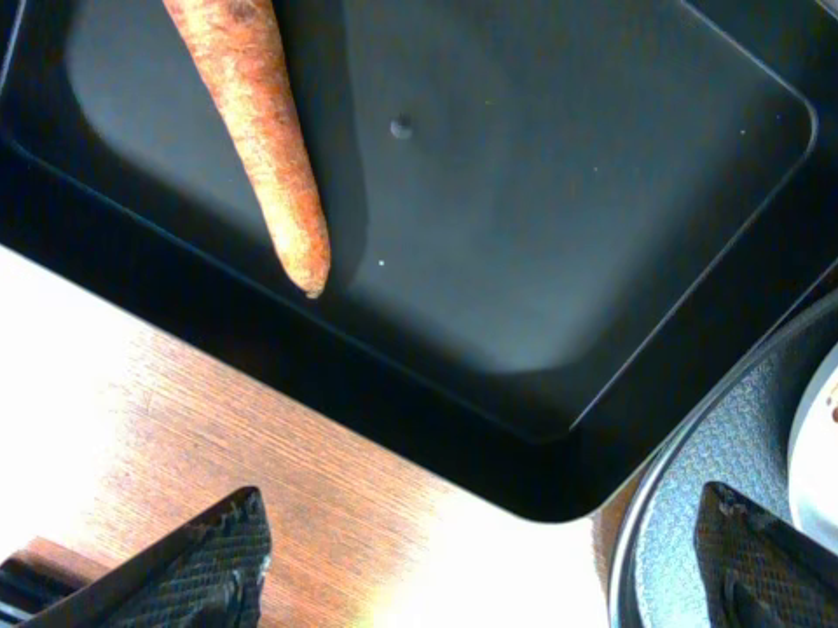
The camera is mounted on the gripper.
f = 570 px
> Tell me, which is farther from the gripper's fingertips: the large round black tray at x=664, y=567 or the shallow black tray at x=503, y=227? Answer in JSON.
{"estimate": "large round black tray"}
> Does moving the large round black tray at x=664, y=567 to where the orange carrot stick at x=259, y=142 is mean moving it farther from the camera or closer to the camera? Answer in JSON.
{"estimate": "closer"}
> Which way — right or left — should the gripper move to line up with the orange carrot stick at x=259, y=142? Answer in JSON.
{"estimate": "left"}
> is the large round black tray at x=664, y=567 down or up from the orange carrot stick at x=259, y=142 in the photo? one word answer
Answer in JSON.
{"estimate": "down"}
